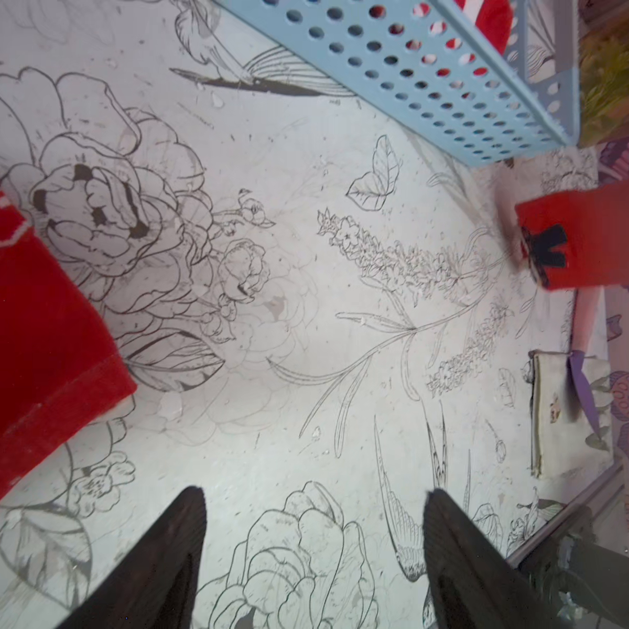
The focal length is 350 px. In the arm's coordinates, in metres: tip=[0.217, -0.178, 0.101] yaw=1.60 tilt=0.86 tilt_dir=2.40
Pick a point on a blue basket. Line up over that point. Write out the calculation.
Blue basket: at (472, 106)
Where the gripper would land: (194, 439)
Offset right in the image ≈ 0.158 m
Offset up in the image ≈ 0.191 m
Image right, in the arm's axes = (cos(yaw), sin(yaw)) = (cos(1.60), sin(1.60)) = (-0.029, 1.000)
Image up, in the arm's axes = (-sin(yaw), cos(yaw)) = (-1.000, -0.029)
Move = offset right × image right + offset up × image up = 0.158 × (-0.029, 1.000) + 0.191 × (-1.000, -0.029) = (-0.196, 0.152) m
Target = tip + move = (0.217, -0.178) + (-0.196, 0.152) = (0.021, -0.026) m
Length of the move = √((-0.196)² + 0.152²) = 0.248 m
Already lined up (within 0.02 m)? 0.248 ≥ 0.02, so no
